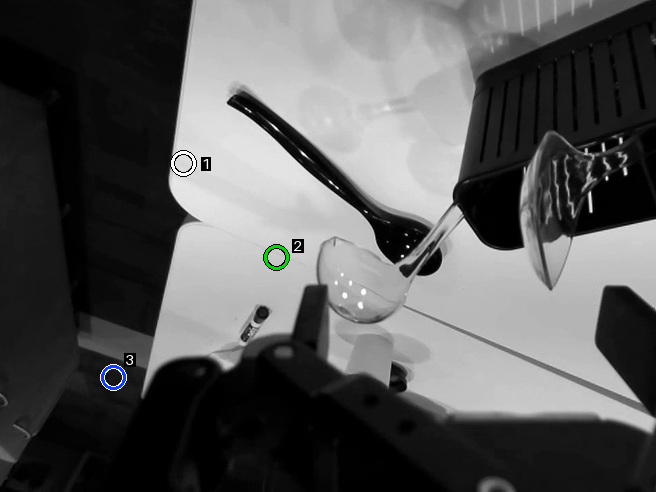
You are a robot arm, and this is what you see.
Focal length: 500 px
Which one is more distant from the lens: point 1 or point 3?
Point 3.
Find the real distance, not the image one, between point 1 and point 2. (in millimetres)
Around 160 millimetres.
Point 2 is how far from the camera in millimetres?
Around 597 millimetres.
